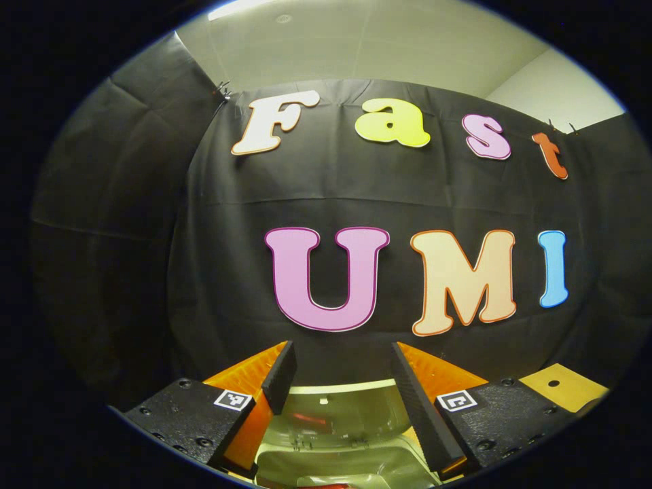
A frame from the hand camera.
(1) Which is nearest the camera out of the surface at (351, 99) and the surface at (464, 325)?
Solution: The surface at (464, 325).
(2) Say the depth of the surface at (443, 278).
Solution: Around 18.7in.
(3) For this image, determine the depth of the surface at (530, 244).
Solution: Around 17.3in.
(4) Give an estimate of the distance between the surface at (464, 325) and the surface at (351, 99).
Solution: Around 33.9in.
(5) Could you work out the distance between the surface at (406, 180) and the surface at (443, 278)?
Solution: Around 11.9in.
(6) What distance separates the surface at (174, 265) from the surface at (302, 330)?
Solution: Around 17.7in.
